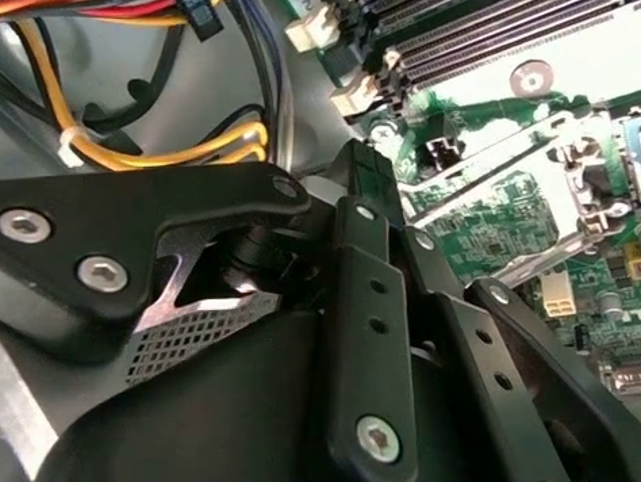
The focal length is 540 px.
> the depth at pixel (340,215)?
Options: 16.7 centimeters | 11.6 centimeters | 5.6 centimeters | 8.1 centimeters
11.6 centimeters
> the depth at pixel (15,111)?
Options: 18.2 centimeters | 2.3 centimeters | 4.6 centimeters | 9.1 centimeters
18.2 centimeters
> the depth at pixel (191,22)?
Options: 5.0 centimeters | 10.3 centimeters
10.3 centimeters
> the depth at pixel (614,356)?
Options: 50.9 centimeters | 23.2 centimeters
23.2 centimeters
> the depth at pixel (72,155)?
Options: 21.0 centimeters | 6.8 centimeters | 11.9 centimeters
11.9 centimeters
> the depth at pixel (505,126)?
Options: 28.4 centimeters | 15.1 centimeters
15.1 centimeters
